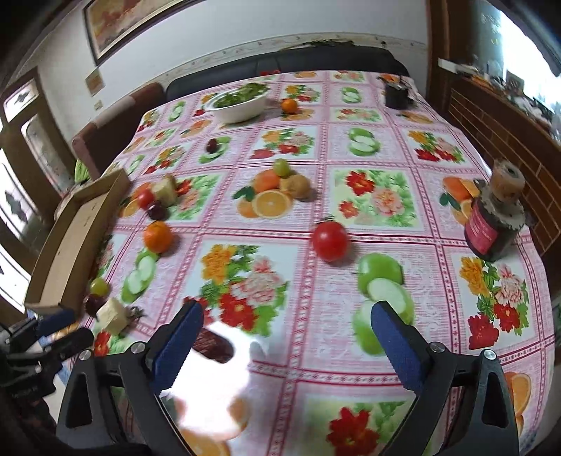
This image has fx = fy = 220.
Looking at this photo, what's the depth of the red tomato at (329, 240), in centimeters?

16.6cm

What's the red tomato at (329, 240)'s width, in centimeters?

3.0cm

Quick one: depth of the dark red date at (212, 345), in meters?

0.133m

